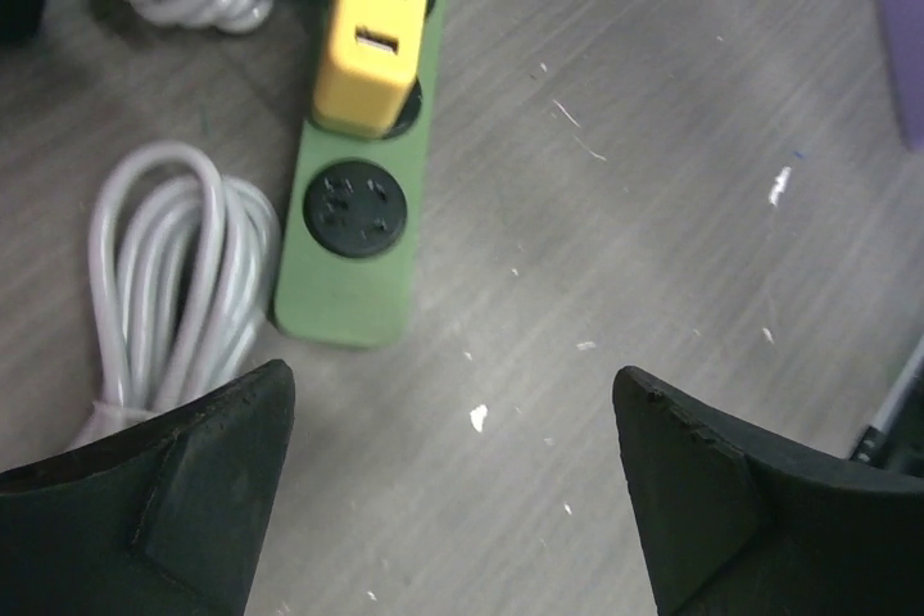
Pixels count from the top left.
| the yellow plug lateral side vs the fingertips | Left. |
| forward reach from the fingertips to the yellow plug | 0.079 metres. |
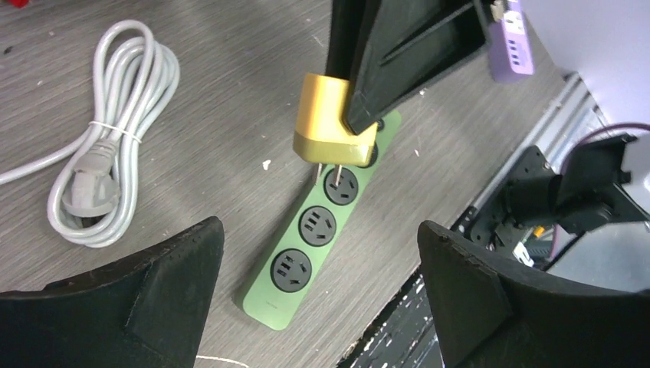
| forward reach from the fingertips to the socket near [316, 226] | 0.079 metres. |
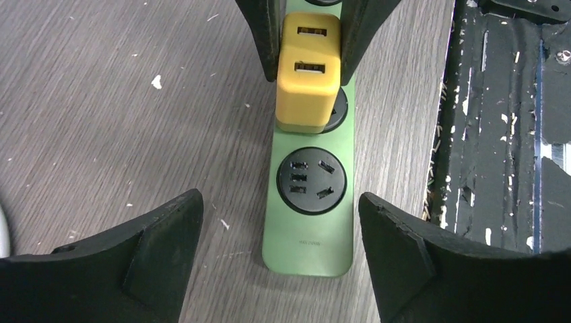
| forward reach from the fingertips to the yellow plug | 0.031 metres. |
